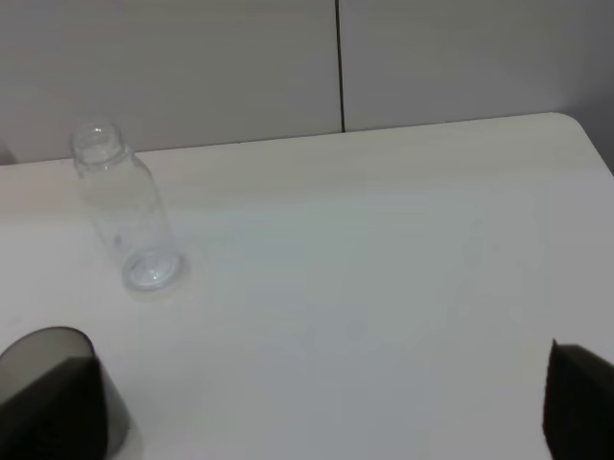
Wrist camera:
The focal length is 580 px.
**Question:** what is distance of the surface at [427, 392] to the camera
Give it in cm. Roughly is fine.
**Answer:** 46 centimeters.

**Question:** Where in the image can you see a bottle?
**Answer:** [126, 220]

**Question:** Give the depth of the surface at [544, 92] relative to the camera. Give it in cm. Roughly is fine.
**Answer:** 71 centimeters.

